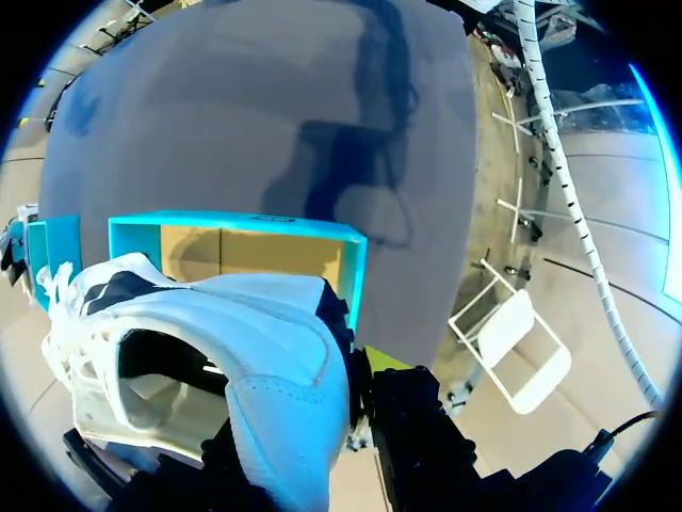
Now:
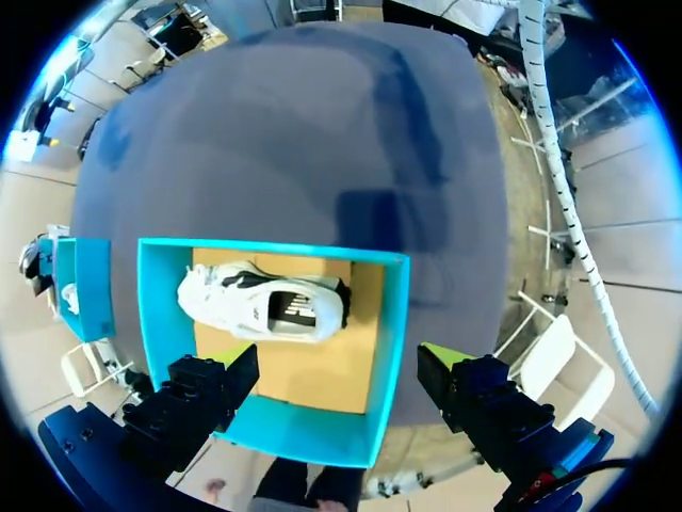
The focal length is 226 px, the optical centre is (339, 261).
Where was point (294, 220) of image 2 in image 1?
[258, 189]
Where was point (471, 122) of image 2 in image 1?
[450, 100]
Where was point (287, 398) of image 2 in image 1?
hidden
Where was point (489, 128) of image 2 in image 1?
[468, 108]
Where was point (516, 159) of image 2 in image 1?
[493, 133]
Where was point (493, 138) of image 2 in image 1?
[471, 119]
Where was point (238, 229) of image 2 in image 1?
[203, 198]
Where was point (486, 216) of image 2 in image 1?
[451, 194]
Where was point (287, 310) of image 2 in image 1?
hidden
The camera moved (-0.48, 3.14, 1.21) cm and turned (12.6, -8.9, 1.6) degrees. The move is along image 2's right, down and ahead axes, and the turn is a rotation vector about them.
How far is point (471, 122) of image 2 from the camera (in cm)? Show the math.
Match in image 1: (450, 100)
Lens distortion: too large to triangulate
Depth ≈ 33.3 cm
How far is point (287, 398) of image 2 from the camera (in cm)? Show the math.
Match in image 1: hidden, so can't triangulate
Depth ≈ 36.0 cm
